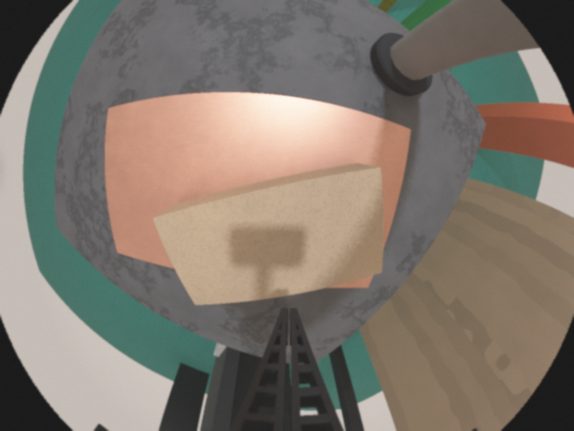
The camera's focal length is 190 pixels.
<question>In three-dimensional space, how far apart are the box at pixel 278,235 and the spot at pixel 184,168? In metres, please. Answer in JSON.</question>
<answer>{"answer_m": 0.140}</answer>
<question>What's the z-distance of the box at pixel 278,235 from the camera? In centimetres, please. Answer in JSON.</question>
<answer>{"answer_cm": 16.8}</answer>
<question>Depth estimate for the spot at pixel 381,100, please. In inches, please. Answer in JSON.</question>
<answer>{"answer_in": 7.1}</answer>
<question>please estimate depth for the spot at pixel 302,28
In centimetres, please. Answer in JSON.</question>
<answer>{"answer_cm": 14.8}</answer>
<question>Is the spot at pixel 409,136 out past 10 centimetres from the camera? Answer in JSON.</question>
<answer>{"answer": true}</answer>
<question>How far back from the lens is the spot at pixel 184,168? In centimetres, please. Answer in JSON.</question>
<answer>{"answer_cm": 19.8}</answer>
